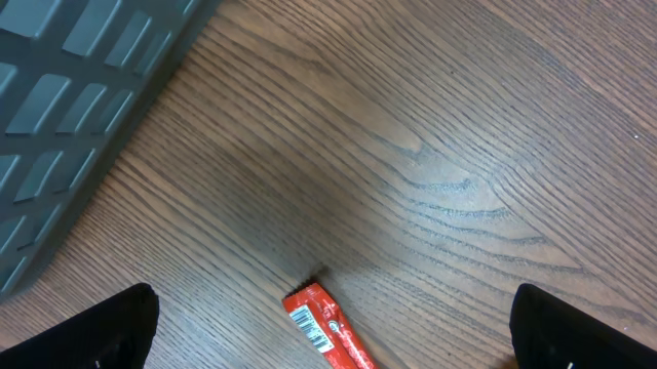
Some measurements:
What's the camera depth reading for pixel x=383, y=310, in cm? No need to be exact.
22
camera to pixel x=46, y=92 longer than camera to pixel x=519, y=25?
No.
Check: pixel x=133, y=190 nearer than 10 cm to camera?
No.
